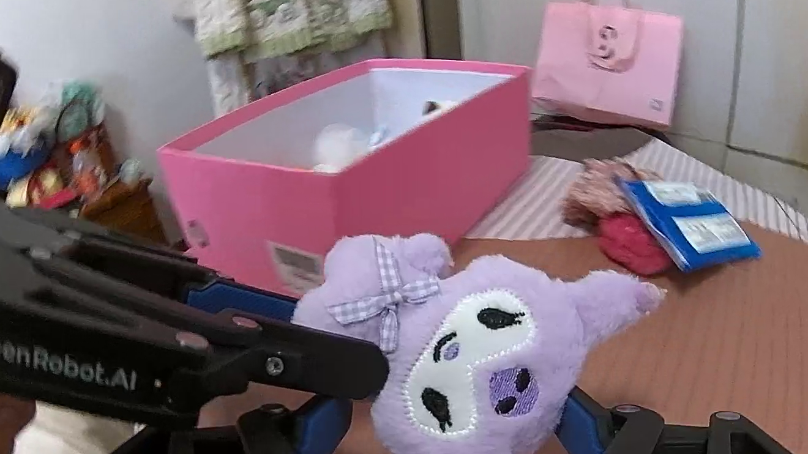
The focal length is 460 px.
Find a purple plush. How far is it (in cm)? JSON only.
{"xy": [487, 349], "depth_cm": 12.2}
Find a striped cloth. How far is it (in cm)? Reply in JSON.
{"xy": [527, 213], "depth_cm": 39.3}
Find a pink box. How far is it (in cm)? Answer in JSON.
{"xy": [259, 216], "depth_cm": 26.2}
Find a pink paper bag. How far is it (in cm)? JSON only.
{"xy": [609, 61], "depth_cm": 84.9}
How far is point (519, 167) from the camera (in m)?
0.44
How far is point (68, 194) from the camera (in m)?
0.92
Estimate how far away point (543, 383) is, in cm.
12.0
